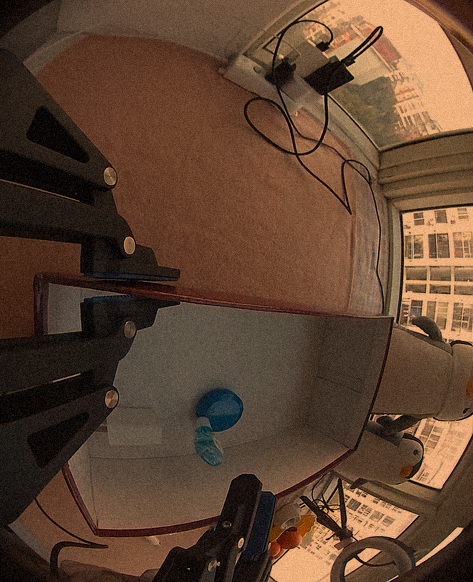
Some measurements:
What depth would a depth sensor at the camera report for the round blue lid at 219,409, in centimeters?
19.8
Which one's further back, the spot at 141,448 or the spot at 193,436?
spot at 193,436
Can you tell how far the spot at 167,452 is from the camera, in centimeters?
18.7
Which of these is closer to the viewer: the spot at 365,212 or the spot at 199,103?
spot at 199,103
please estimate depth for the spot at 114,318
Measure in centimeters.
7.4
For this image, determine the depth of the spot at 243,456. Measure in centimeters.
20.7
